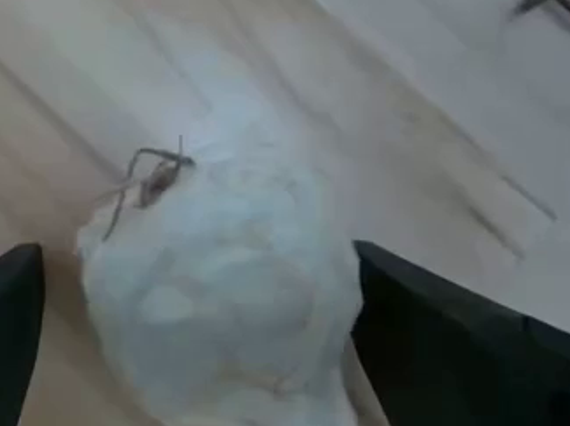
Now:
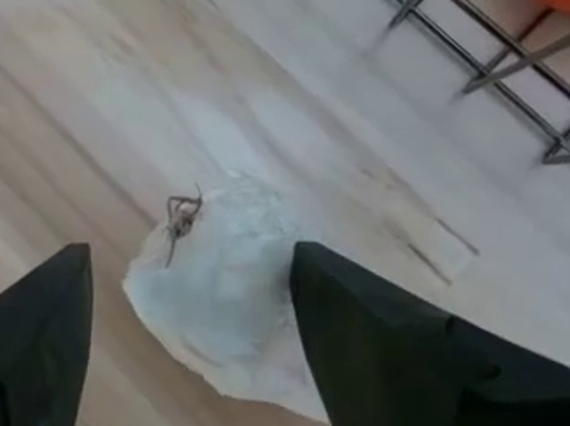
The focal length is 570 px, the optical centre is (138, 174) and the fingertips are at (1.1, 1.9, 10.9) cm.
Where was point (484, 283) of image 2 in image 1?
[567, 255]
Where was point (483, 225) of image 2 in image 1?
[556, 181]
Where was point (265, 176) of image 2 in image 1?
[276, 123]
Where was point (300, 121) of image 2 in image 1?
[319, 52]
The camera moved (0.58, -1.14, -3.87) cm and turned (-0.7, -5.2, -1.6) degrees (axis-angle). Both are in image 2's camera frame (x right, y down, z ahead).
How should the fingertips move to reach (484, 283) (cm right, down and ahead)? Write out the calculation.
In image 1: (567, 255)
Lens distortion: small
Without the rotation = (567, 255) rotated by (0.7, 5.2, 1.6) degrees = (651, 268)
Parallax in x = 651 − 484 = 167 px
Pixels from centre = 651 − 138 = 513 px
Depth = (focal length × move right − pixels from centre × move ahead) ÷ parallax = (570 × 0.58 − 513 × (-3.87)) ÷ 167 = (330.6 − (-1985.31)) ÷ 167 = 2315.91 ÷ 167 = 13.9 cm
Right of the camera = (x − centre x) × depth ÷ focal length = (484 − 138) × 13.9 ÷ 570 = 8.4 cm
Down from the camera = (y − centre y) × depth ÷ focal length = (283 − 174) × 13.9 ÷ 570 = 2.7 cm
From the fingertips = (right, down, depth) − fingertips = (8.4, 2.7, 13.9) − (1.1, 1.9, 10.9) = (7.3, 0.8, 3.0) cm
Would the fingertips close on that exact spot? no
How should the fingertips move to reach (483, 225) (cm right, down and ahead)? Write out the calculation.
In image 1: (556, 181)
Lens distortion: small
Without the rotation = (556, 181) rotated by (0.7, 5.2, 1.6) degrees = (641, 188)
Parallax in x = 641 − 483 = 158 px
Pixels from centre = 641 − 138 = 503 px
Depth = (focal length × move right − pixels from centre × move ahead) ÷ parallax = (570 × 0.58 − 503 × (-3.87)) ÷ 158 = (330.6 − (-1946.61)) ÷ 158 = 2277.21 ÷ 158 = 14.4 cm
Right of the camera = (x − centre x) × depth ÷ focal length = (483 − 138) × 14.4 ÷ 570 = 8.7 cm
Down from the camera = (y − centre y) × depth ÷ focal length = (225 − 174) × 14.4 ÷ 570 = 1.3 cm
From the fingertips = (right, down, depth) − fingertips = (8.7, 1.3, 14.4) − (1.1, 1.9, 10.9) = (7.6, -0.6, 3.5) cm
Would the fingertips close on that exact spot? no
